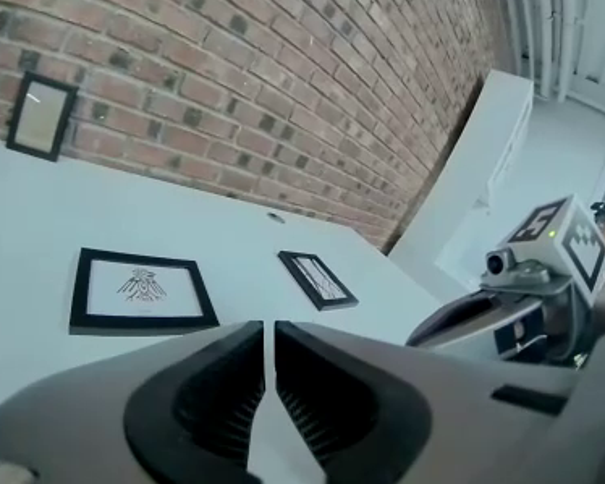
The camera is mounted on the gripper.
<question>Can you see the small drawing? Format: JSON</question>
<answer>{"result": true}</answer>
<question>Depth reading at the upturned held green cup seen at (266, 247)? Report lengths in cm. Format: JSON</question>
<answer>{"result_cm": null}</answer>
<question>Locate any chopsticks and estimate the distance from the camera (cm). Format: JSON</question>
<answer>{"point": null, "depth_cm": null}</answer>
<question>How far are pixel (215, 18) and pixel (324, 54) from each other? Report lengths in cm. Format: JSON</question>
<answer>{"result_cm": 31.4}</answer>
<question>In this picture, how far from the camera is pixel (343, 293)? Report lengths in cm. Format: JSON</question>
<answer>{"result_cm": 49.7}</answer>
